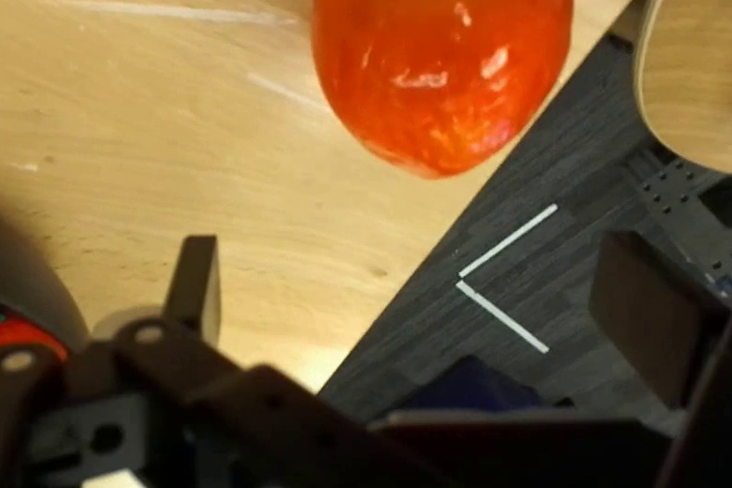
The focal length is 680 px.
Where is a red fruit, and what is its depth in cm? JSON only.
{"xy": [444, 44], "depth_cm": 16.3}
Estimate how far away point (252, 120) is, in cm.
25.0
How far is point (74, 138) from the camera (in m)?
0.245
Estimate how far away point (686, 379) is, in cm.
12.4
